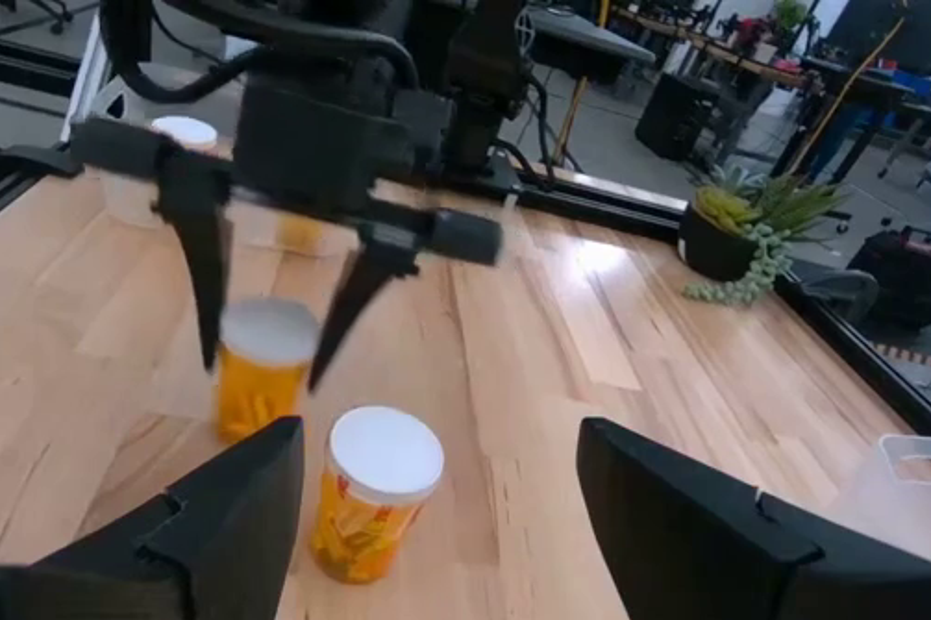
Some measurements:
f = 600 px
<question>Looking at the white cap at column 385, row 446, how wide is it? In cm, please.</question>
<answer>4.4</answer>
<question>Camera distance of the white cap at column 385, row 446? In cm, please.</question>
<answer>23.3</answer>
